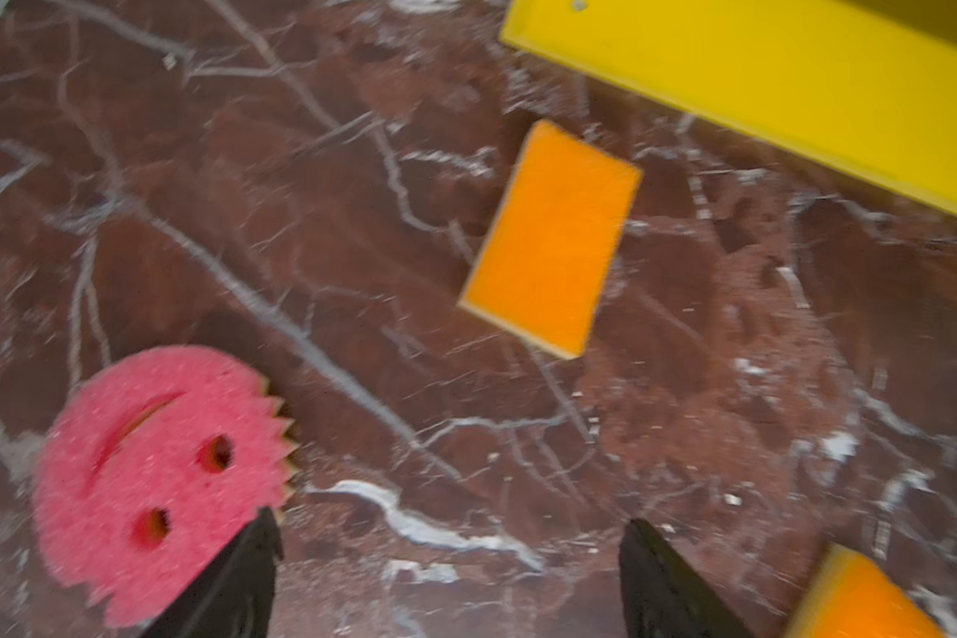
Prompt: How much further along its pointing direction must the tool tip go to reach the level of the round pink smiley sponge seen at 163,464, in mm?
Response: About 89 mm along the axis.

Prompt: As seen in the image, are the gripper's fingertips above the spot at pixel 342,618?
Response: Yes.

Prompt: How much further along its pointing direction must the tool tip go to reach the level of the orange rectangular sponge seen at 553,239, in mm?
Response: About 193 mm along the axis.

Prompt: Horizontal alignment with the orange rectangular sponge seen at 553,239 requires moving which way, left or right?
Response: Pretty sure it's right.

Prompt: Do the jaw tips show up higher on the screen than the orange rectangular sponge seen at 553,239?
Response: No.

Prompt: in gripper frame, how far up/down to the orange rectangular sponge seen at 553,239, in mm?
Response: It's 25 mm down.

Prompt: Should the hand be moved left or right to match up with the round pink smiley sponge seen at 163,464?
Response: That's left.

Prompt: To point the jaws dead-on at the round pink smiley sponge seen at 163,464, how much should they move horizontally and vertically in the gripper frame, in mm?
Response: You'd move 117 mm left and 75 mm down.

